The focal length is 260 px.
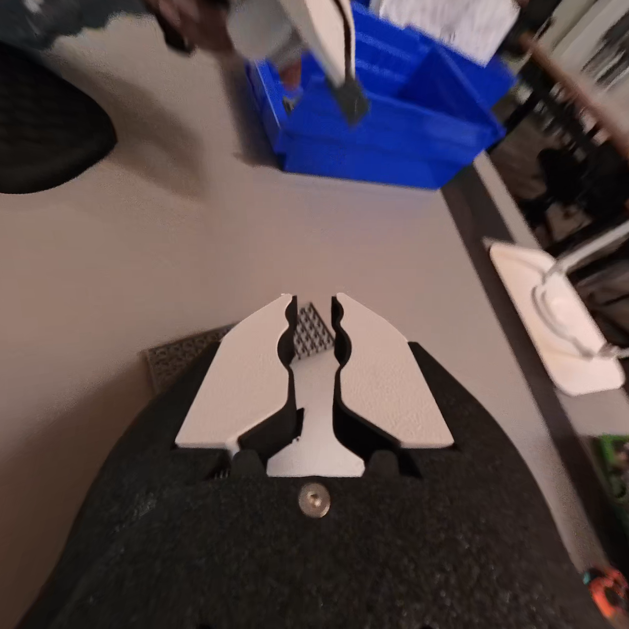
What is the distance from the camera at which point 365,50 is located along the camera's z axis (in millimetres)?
384

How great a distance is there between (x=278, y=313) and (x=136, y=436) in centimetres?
6.2

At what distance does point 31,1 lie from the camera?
0.190 meters

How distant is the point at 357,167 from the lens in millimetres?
329

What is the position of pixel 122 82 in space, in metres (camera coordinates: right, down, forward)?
(-0.200, -0.241, 0.275)

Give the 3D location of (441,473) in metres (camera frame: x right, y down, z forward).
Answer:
(0.027, 0.034, 0.057)

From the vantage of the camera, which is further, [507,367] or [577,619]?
[507,367]

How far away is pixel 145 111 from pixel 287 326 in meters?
0.315

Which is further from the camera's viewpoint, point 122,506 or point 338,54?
point 338,54

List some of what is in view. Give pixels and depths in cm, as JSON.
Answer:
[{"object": "grey studded lego baseplate", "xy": [313, 335], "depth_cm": 22.6}]

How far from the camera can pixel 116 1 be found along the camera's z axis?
195 mm

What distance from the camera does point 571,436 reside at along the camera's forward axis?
290 mm

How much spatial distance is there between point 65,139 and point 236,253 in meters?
0.151

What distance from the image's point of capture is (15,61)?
0.707 feet

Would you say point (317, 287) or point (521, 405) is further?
point (521, 405)

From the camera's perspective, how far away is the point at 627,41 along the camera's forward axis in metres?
3.025

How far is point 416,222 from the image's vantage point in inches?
14.23

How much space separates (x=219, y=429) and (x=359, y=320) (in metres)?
0.064
